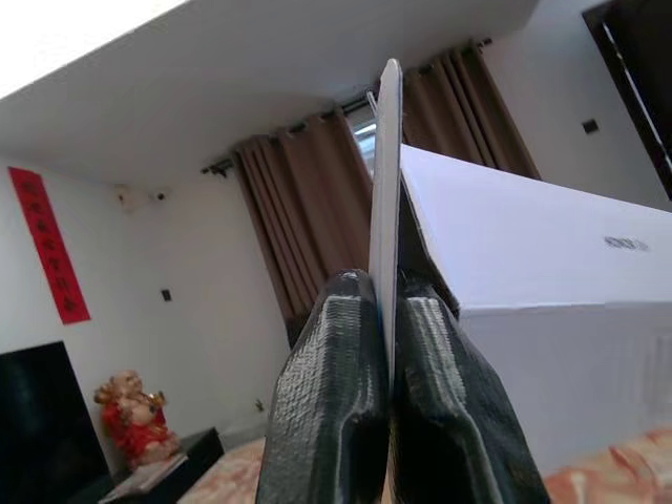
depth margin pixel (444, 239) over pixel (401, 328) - 3.5 centimeters
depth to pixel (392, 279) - 7.6 centimeters
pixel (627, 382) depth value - 13.3 centimeters
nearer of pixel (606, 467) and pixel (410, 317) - pixel (410, 317)
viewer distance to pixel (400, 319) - 7.1 centimeters
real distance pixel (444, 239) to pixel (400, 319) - 3.9 centimeters
